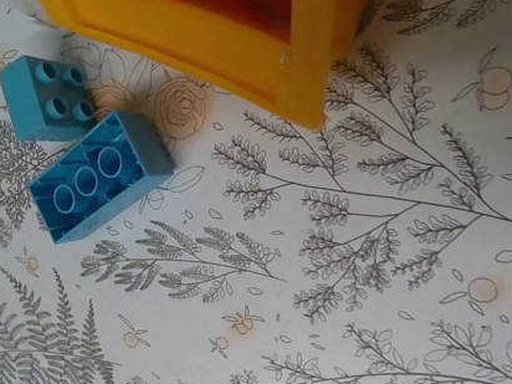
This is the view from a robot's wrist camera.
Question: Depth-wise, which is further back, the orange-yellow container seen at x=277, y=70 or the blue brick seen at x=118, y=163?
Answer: blue brick

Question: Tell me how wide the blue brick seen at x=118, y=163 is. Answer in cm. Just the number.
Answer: 3.5

